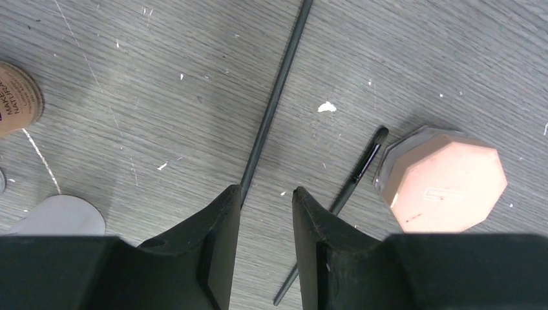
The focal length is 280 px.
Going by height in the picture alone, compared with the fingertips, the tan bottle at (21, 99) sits higher.
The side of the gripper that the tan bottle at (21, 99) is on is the left.
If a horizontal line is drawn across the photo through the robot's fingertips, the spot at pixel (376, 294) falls below it.
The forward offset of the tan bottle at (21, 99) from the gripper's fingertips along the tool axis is 2.9 centimeters.
